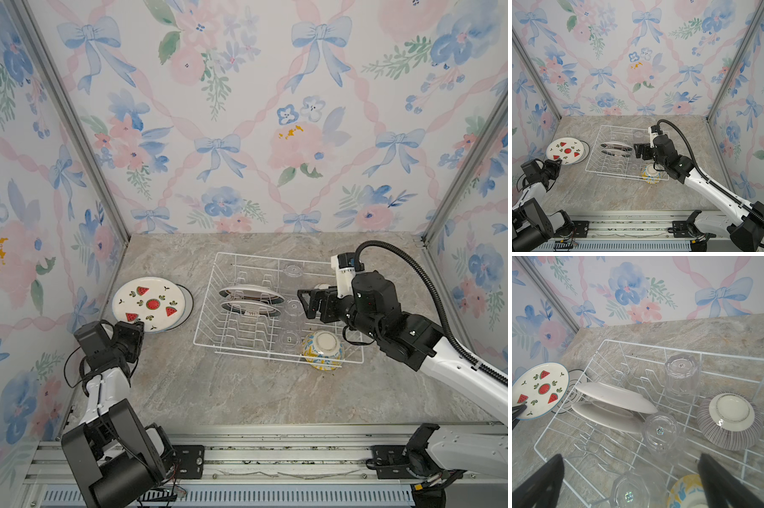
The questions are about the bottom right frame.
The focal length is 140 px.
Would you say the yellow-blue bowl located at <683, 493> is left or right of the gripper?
right

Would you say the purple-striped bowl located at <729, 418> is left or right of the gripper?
right

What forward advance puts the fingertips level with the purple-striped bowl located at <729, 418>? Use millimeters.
130

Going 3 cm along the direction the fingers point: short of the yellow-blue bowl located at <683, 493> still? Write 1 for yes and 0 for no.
1

